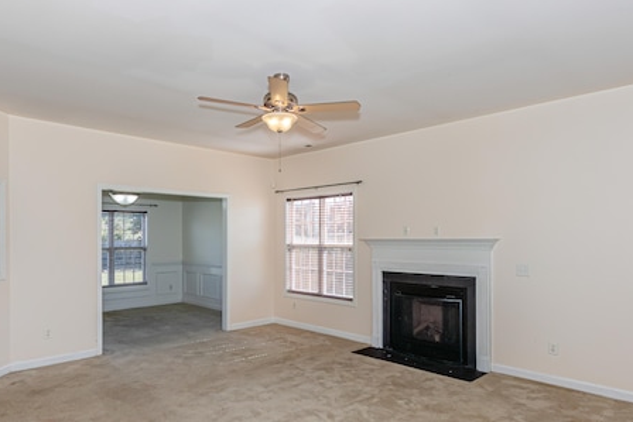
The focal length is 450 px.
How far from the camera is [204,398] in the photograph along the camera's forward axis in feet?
12.7

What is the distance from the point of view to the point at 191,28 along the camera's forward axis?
282cm

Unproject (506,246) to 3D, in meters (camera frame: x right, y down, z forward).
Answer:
(2.00, 0.38, 4.76)

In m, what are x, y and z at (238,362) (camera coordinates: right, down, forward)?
(-0.91, 1.76, 5.04)

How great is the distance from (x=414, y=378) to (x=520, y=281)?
149 cm

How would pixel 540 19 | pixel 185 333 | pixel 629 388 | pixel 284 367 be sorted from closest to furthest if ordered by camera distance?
pixel 540 19 → pixel 629 388 → pixel 284 367 → pixel 185 333

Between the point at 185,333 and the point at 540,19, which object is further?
the point at 185,333

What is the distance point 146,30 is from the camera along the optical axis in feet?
9.29

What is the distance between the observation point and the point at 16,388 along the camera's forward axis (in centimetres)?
406

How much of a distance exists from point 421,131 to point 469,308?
2147 millimetres

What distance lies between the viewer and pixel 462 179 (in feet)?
16.8

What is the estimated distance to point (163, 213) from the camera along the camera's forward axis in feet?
31.2

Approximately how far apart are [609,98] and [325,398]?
12.1 feet

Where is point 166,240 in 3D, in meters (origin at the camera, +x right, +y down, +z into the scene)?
(-3.27, 0.65, 9.52)

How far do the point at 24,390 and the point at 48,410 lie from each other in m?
0.69

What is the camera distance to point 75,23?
272 cm

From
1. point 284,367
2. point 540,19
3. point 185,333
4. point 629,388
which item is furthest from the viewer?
point 185,333

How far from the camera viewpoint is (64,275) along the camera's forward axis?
5060mm

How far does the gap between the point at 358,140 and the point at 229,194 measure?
2.13 meters

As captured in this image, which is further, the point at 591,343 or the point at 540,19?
the point at 591,343

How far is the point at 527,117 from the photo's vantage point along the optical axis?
4.64 meters

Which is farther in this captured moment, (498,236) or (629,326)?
(498,236)

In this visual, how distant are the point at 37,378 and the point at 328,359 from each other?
10.2ft
